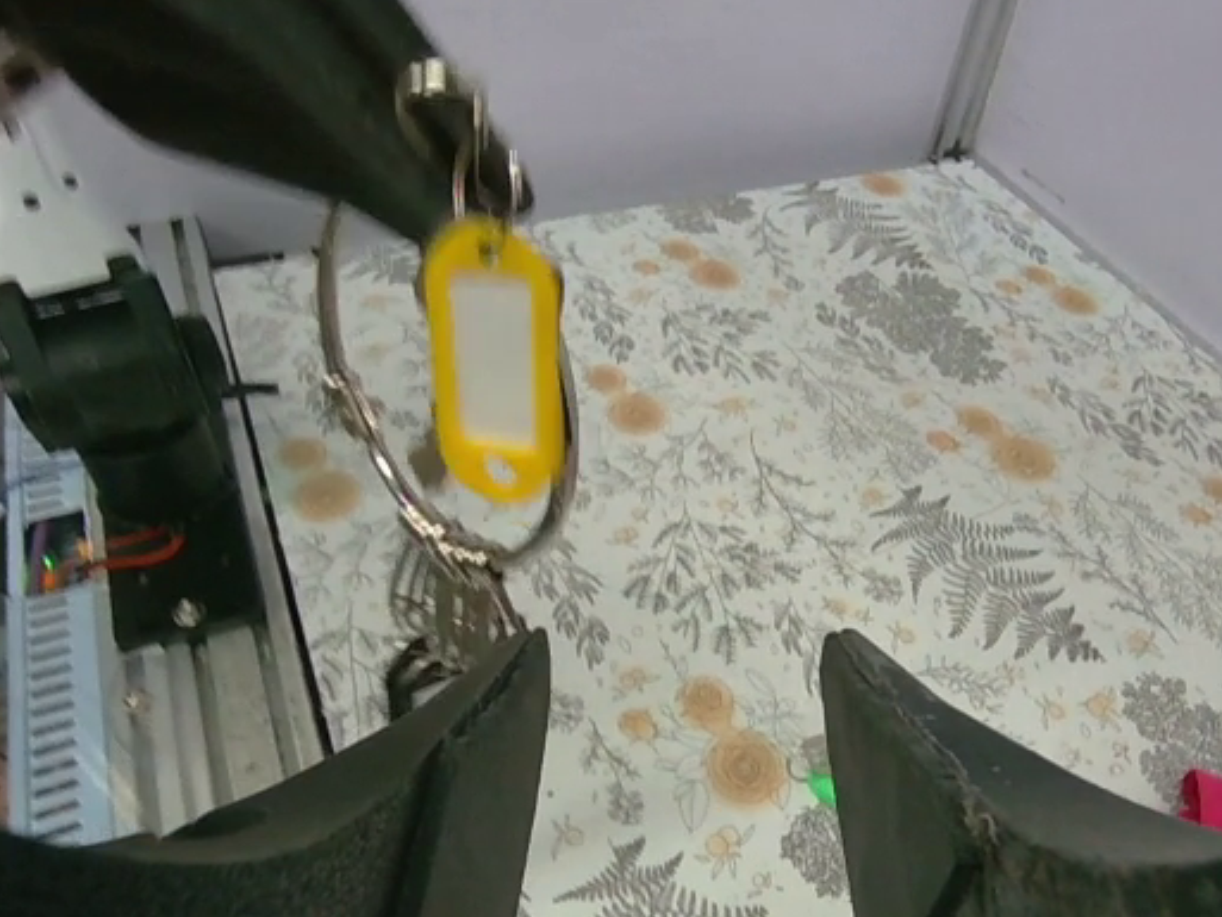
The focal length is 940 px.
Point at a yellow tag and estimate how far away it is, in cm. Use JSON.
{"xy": [489, 289], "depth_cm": 14.8}
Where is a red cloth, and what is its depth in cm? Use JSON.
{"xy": [1216, 801], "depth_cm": 44.7}
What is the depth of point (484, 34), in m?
0.71
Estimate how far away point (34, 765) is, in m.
0.42
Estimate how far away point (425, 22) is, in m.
0.69
